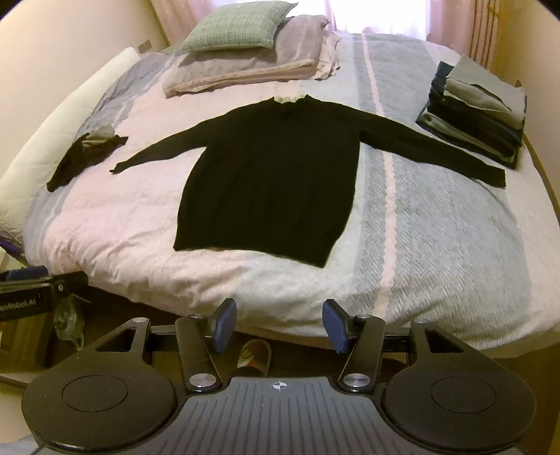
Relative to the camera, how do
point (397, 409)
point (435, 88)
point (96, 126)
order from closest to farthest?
point (397, 409), point (435, 88), point (96, 126)

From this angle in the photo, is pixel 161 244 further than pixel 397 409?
Yes

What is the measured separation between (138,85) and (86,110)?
33.3 cm

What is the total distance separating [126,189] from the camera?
0.713 meters

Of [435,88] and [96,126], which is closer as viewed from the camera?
[435,88]

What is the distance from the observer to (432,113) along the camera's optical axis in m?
0.552

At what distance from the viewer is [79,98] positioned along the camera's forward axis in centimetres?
99.4

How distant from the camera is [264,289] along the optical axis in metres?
0.475

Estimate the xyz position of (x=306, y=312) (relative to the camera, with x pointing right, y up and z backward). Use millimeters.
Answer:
(66, -130, -452)

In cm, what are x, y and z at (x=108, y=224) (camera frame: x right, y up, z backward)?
(-46.1, 4.3, -64.5)

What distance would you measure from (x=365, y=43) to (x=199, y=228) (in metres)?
1.163

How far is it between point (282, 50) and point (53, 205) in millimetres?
1101

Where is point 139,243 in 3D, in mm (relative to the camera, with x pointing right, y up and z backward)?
(-324, -9, -593)

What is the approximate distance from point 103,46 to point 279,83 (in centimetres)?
136.3

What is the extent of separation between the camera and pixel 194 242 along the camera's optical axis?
0.554m

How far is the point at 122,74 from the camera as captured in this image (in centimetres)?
116.1

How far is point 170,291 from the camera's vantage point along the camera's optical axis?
0.540m

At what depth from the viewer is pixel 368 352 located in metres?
0.068

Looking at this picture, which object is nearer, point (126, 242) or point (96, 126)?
point (126, 242)

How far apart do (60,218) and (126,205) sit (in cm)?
35.6

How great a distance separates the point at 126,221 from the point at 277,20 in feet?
3.057

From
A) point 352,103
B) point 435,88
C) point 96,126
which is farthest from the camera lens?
point 96,126

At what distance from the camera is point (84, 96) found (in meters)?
1.012
